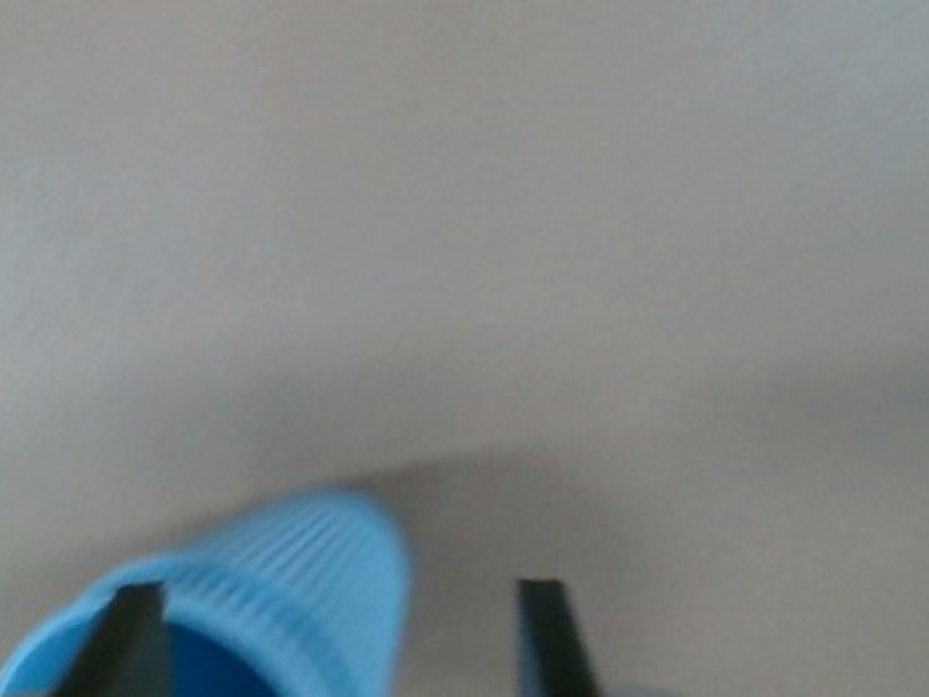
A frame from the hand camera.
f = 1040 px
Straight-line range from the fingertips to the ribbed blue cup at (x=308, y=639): 60 millimetres.
